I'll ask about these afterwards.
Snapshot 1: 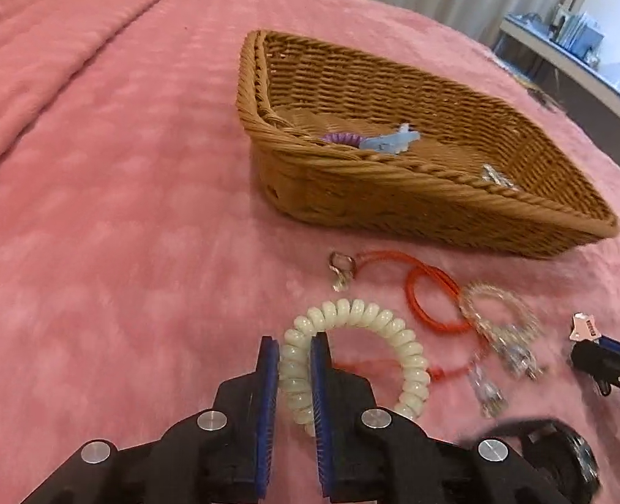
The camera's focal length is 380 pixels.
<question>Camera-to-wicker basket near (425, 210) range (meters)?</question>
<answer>The wicker basket near (425, 210) sits about 0.193 metres away.</answer>
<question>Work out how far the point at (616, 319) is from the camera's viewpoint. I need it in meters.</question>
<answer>Maybe 0.240 metres.</answer>
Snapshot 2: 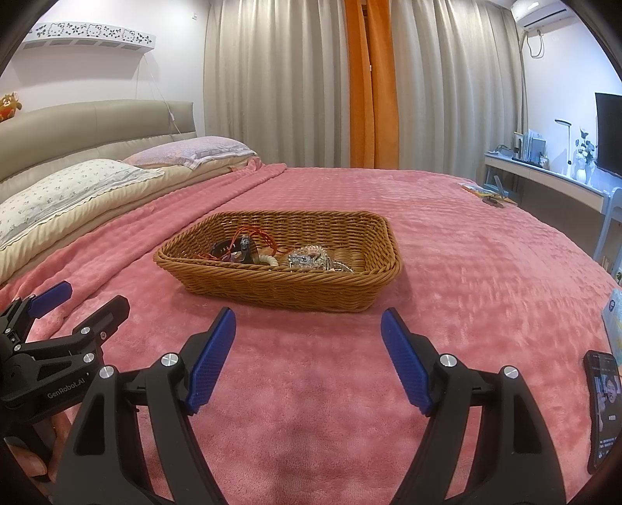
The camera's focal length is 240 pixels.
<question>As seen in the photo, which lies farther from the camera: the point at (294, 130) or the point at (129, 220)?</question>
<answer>It would be the point at (294, 130).</answer>
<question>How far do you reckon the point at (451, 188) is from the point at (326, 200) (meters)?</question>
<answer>They're about 0.601 metres apart.</answer>
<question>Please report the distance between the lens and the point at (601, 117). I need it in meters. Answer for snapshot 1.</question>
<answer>It's 1.311 metres away.</answer>
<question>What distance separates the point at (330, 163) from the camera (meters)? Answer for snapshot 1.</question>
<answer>Looks like 0.146 metres.</answer>
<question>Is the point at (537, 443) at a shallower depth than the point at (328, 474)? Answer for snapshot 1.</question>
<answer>No.</answer>
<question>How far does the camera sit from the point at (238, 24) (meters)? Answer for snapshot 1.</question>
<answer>Its depth is about 0.449 metres.</answer>
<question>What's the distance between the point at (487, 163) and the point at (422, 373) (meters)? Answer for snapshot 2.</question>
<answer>Around 2.272 metres.</answer>
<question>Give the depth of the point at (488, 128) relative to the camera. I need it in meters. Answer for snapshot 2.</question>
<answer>1.471 metres from the camera.</answer>
